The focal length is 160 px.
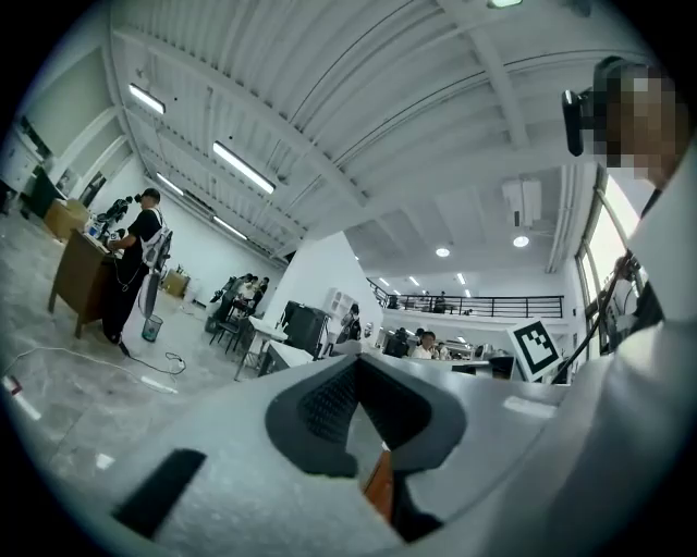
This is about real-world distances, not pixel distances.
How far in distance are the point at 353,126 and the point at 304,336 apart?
3080 millimetres

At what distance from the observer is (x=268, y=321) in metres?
2.68

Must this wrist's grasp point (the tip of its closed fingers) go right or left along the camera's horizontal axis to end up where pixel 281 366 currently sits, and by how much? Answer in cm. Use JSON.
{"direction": "left", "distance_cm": 58.1}

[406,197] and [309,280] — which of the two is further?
[309,280]

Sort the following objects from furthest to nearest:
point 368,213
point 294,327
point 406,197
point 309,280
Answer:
1. point 309,280
2. point 294,327
3. point 368,213
4. point 406,197

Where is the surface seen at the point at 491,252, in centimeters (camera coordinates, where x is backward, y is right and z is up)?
(-563.3, 562.3, 90.8)

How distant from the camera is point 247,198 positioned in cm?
284.3

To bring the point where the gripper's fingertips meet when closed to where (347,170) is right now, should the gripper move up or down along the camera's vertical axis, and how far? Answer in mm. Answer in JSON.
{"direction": "up", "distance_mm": 1439}

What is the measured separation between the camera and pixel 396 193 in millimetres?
1892

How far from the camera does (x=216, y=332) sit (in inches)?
96.61

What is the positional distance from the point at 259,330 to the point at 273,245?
3.54 m

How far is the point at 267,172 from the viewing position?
233.3 cm

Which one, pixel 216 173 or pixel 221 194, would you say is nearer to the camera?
pixel 216 173

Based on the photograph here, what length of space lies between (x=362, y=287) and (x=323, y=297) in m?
1.61

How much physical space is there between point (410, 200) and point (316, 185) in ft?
4.89

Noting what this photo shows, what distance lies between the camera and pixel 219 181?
277.3 cm

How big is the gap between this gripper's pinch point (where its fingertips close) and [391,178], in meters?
2.22

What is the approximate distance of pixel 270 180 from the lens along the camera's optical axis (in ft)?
8.18

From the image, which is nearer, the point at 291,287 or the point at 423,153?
the point at 423,153

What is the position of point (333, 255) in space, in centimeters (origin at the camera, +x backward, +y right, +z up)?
(-473.5, -63.9, 57.8)

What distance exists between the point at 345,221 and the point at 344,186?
640 millimetres

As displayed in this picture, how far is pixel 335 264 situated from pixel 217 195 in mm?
3834

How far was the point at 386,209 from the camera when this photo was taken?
206.2 cm

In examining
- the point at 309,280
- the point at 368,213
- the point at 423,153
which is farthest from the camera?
the point at 309,280

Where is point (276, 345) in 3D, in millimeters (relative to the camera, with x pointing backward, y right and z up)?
(-1429, -772, -687)

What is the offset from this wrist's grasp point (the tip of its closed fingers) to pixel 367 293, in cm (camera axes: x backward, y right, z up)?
(-566.6, 41.3, -60.0)

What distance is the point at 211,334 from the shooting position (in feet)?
8.58
